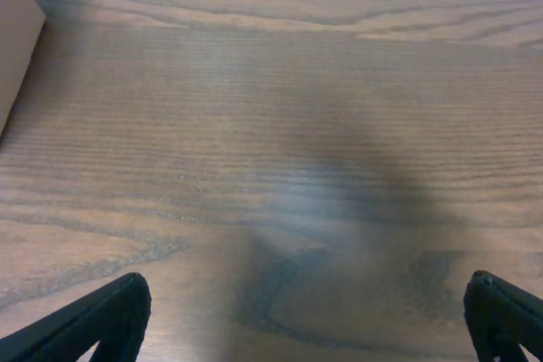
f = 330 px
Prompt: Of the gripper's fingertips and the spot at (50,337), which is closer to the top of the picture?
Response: The gripper's fingertips.

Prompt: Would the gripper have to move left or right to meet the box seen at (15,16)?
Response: Left.

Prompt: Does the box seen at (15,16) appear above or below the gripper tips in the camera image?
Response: Above.

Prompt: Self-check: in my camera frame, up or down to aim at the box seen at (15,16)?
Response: Up.

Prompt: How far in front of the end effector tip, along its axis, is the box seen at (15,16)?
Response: 17.3 cm.

